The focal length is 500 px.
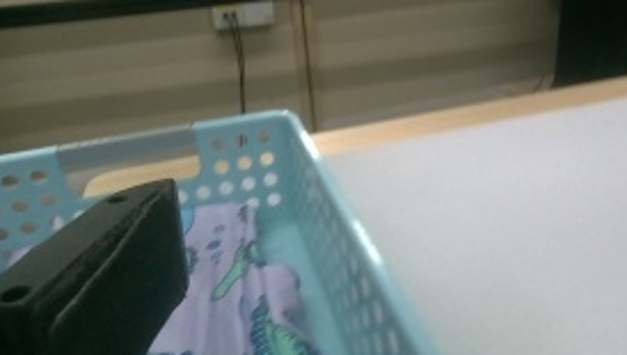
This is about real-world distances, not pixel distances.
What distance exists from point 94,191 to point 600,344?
434mm

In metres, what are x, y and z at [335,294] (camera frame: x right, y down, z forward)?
(0.012, 0.060, 0.256)

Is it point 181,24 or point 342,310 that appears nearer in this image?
point 342,310

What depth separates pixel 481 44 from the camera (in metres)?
1.691

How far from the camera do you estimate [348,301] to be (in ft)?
0.742

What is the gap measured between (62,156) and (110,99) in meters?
1.157

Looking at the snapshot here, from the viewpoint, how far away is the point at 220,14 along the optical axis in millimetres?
1360

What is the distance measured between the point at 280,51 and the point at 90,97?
1.724ft

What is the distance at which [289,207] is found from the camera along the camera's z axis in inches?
13.94

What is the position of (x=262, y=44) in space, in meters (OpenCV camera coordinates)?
(-0.145, -0.386, 1.450)

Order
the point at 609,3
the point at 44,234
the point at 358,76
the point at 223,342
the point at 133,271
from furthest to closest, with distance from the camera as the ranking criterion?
the point at 358,76, the point at 609,3, the point at 44,234, the point at 223,342, the point at 133,271

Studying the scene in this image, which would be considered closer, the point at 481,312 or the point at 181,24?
the point at 481,312

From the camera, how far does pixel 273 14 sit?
1421mm

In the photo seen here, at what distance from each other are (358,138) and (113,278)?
47.6cm

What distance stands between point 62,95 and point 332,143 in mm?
1065

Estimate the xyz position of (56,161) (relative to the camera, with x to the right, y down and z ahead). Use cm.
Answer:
(-15.2, -1.0, 31.4)

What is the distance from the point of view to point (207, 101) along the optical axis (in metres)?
1.465

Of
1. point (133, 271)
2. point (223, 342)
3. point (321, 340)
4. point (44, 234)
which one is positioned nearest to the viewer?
point (133, 271)

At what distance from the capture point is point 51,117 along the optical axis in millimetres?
1361

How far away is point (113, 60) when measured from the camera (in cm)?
134.6

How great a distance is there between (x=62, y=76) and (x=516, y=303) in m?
1.338

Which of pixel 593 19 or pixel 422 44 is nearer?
pixel 593 19

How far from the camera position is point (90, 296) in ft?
0.222
